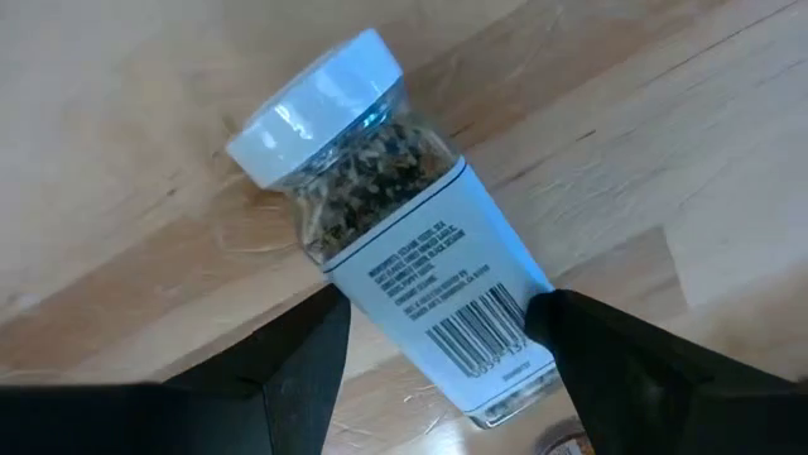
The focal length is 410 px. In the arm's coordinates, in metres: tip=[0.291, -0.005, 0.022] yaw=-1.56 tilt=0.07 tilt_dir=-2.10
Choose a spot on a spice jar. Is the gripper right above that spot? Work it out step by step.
Spice jar: pixel (393, 240)
Going straight down, the gripper lands at: (450, 298)
Error right in the picture ≈ -0.016 m
Error up in the picture ≈ 0.022 m
Picture right, in the arm's axes = (cos(yaw), sin(yaw)) = (cos(-1.56), sin(-1.56)) = (0.011, -1.000)
Picture up, in the arm's axes = (-sin(yaw), cos(yaw)) = (1.000, 0.011)
Move = error right · picture right + error up · picture up = -0.016 · (0.011, -1.000) + 0.022 · (1.000, 0.011) = (0.022, 0.016) m
New position = tip + move = (0.291, -0.005) + (0.022, 0.016) = (0.313, 0.011) m
Length of the move = √(0.022² + 0.016²) = 0.027 m
Lined up (within 0.02 m)? 0.027 ≥ 0.02, so no
